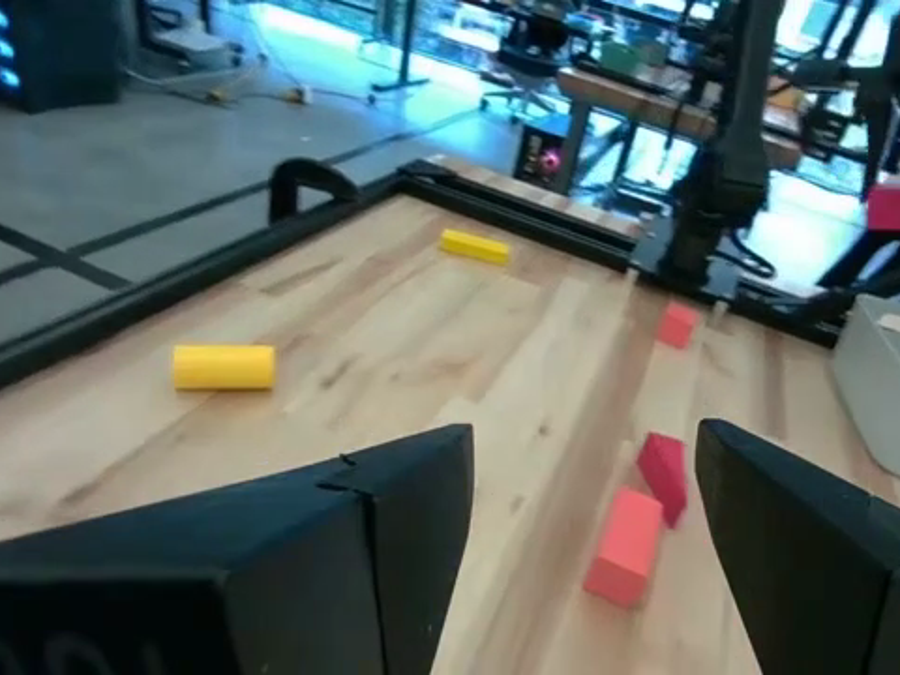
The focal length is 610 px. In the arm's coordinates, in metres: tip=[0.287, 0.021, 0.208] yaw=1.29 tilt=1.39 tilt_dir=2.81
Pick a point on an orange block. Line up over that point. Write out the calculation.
Orange block: at (625, 559)
Spot straight below the gripper: below the image
Error right in the image: about 0.096 m
Error up in the image: about 0.148 m
Image right, in the arm's axes = (cos(yaw), sin(yaw)) = (cos(1.29), sin(1.29)) = (0.277, 0.961)
Image up, in the arm's axes = (-sin(yaw), cos(yaw)) = (-0.961, 0.277)
Move = error right * image right + error up * image up = 0.096 * (0.277, 0.961) + 0.148 * (-0.961, 0.277) = (-0.116, 0.133) m
Goal = tip + move = (0.287, 0.021) + (-0.116, 0.133) = (0.171, 0.154) m
Distance to move = sqrt((-0.116)^2 + 0.133^2) = 0.176 m
Lined up before moving (within 0.02 m)? 0.176 >= 0.02, so no
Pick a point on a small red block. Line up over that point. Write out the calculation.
Small red block: at (662, 456)
Spot straight below the gripper: below the image
Error right in the image: about 0.137 m
Error up in the image: about 0.244 m
Image right, in the arm's axes = (cos(yaw), sin(yaw)) = (cos(1.29), sin(1.29)) = (0.277, 0.961)
Image up, in the arm's axes = (-sin(yaw), cos(yaw)) = (-0.961, 0.277)
Move = error right * image right + error up * image up = 0.137 * (0.277, 0.961) + 0.244 * (-0.961, 0.277) = (-0.197, 0.199) m
Goal = tip + move = (0.287, 0.021) + (-0.197, 0.199) = (0.090, 0.220) m
Distance to move = sqrt((-0.197)^2 + 0.199^2) = 0.280 m
Lined up before moving (within 0.02 m)? 0.280 >= 0.02, so no
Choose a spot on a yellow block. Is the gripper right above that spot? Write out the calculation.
Yellow block: at (212, 366)
Spot straight below the gripper: below the image
Error right in the image: about -0.175 m
Error up in the image: about 0.249 m
Image right, in the arm's axes = (cos(yaw), sin(yaw)) = (cos(1.29), sin(1.29)) = (0.277, 0.961)
Image up, in the arm's axes = (-sin(yaw), cos(yaw)) = (-0.961, 0.277)
Move = error right * image right + error up * image up = -0.175 * (0.277, 0.961) + 0.249 * (-0.961, 0.277) = (-0.288, -0.099) m
Goal = tip + move = (0.287, 0.021) + (-0.288, -0.099) = (-0.001, -0.078) m
Distance to move = sqrt((-0.288)^2 + (-0.099)^2) = 0.305 m
Lined up (within 0.02 m)? 0.305 >= 0.02, so no
